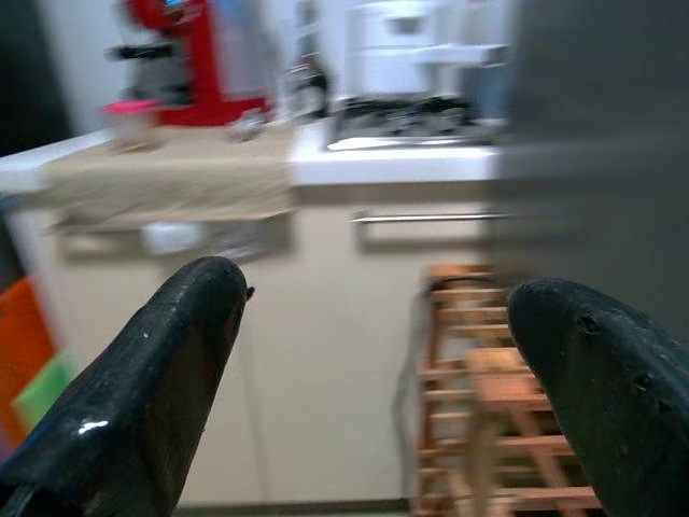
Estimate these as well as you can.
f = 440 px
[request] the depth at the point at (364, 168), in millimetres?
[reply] 571 mm
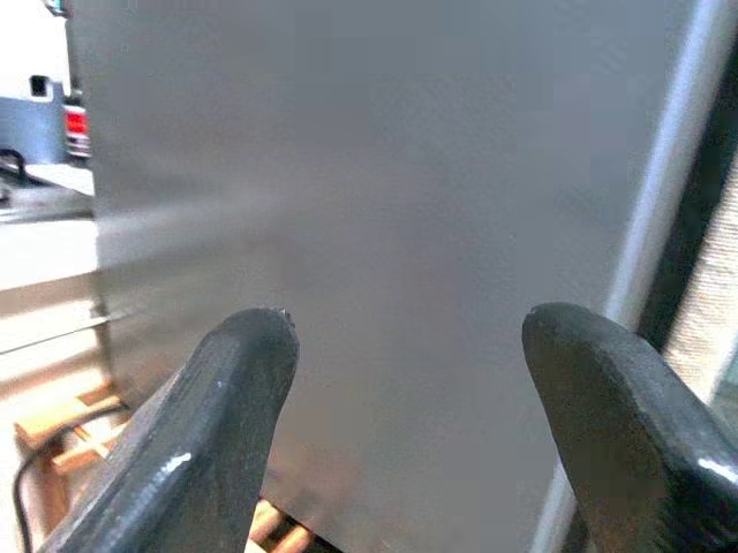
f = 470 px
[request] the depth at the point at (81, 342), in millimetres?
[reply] 453 mm
